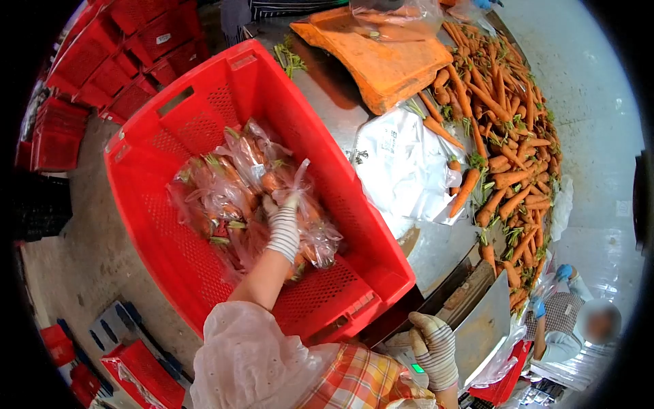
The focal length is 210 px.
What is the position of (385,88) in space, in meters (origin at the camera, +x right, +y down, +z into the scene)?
(0.091, -0.195, 0.308)

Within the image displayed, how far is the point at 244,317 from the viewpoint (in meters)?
0.232

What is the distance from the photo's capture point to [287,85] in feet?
1.090

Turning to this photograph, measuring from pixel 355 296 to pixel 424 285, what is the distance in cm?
17.4

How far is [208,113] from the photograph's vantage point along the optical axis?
1.434 feet

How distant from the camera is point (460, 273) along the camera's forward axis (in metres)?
0.468

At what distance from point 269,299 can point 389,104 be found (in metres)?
0.417

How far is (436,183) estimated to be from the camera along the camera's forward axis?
1.392 ft

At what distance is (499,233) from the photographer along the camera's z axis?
520 millimetres

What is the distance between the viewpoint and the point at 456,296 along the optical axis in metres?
0.380

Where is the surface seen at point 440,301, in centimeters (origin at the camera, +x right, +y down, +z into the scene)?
(28.5, 25.6, 45.2)

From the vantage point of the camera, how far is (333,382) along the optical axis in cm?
15.9

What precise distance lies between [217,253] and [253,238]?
141 millimetres

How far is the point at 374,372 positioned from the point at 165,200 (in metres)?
0.568

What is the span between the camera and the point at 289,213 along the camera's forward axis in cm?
40.0

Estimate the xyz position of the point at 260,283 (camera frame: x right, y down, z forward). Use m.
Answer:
(-0.120, 0.133, 0.318)
